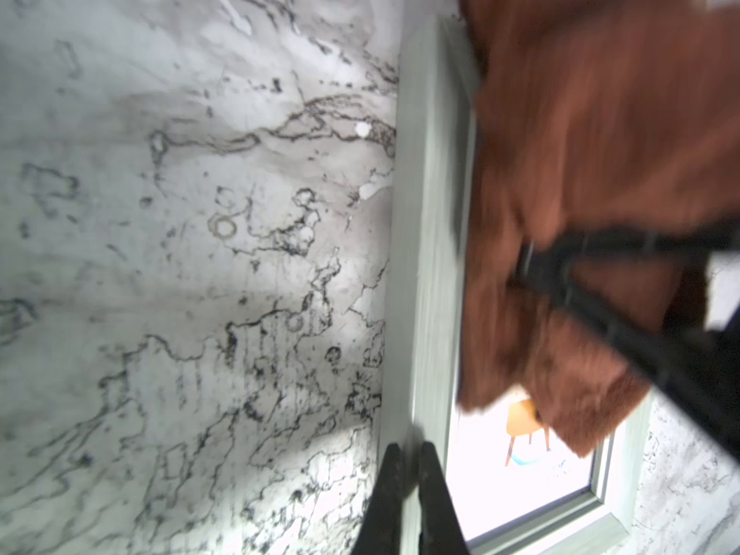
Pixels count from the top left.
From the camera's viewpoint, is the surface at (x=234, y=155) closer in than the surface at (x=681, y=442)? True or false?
True
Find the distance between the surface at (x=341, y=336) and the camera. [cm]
9.4
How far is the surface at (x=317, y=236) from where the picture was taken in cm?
8.9
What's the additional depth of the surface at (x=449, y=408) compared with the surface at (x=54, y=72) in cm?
3.1
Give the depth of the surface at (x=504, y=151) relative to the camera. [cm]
7.3
